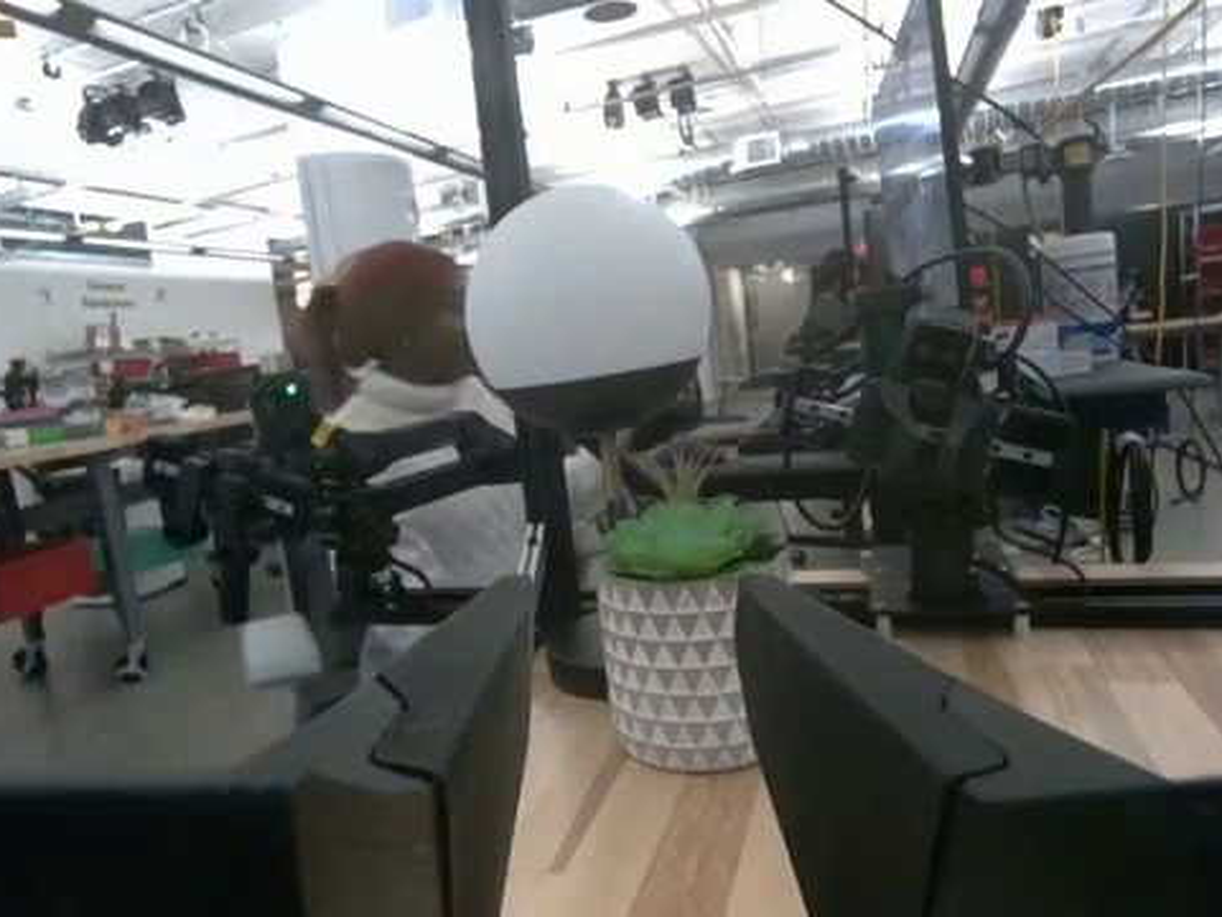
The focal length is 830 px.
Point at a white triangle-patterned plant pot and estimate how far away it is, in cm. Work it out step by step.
Pixel: (665, 620)
Edges: (666, 583), (685, 771)
Size in the image = sqrt((685 - 666)^2 + (771 - 583)^2) = 189 px
Physical size: about 12.3 cm
Depth = focal length * physical size / size in the image = 830 * 12.3 / 189 = 54.0 cm
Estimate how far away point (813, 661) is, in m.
0.081
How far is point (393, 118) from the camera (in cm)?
459.4
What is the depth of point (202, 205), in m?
5.086
